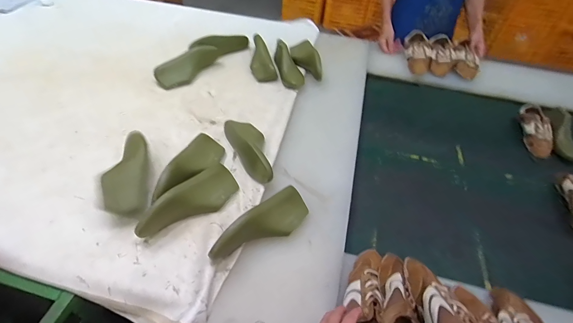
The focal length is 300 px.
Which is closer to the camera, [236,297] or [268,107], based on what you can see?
[236,297]

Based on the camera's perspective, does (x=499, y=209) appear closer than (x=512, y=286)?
No

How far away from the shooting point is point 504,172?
3.294 feet

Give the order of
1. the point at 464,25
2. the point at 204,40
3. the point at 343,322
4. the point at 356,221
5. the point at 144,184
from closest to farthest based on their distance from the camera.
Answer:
the point at 343,322
the point at 144,184
the point at 356,221
the point at 204,40
the point at 464,25

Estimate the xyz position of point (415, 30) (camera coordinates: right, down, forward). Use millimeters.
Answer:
(614, -620, 1447)

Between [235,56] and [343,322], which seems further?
[235,56]

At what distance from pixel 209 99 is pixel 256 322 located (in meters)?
0.732

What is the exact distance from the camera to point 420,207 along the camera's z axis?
0.869 metres

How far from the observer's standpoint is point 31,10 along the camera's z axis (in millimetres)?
1481

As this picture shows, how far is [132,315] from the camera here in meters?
0.620

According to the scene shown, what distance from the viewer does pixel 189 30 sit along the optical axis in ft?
5.114

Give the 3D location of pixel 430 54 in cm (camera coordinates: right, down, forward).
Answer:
(62.1, -45.9, 131.1)

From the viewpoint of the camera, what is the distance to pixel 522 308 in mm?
617

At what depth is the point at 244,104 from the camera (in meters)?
1.051

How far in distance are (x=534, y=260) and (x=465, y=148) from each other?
39.2 cm

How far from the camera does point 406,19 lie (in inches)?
57.52

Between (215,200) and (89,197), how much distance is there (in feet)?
1.065

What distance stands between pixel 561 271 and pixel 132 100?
133.9cm

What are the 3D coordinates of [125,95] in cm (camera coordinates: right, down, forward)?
(-55.1, -22.8, 104.6)

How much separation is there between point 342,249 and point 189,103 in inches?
27.27

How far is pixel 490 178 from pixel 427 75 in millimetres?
518

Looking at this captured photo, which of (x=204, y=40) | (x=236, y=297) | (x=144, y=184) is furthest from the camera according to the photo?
(x=204, y=40)

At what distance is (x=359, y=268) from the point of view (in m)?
0.646
